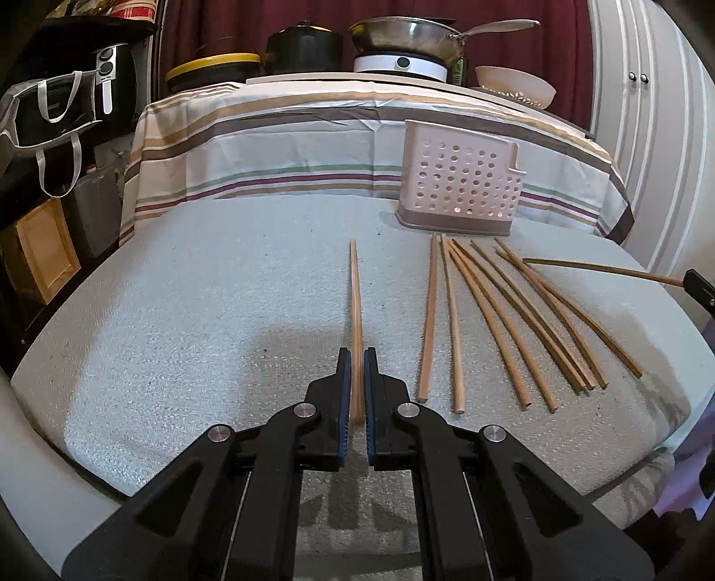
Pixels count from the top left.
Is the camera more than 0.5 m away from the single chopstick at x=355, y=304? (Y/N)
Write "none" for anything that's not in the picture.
N
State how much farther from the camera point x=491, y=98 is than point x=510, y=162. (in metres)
0.155
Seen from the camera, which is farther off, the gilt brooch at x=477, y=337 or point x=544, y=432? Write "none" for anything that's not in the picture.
none
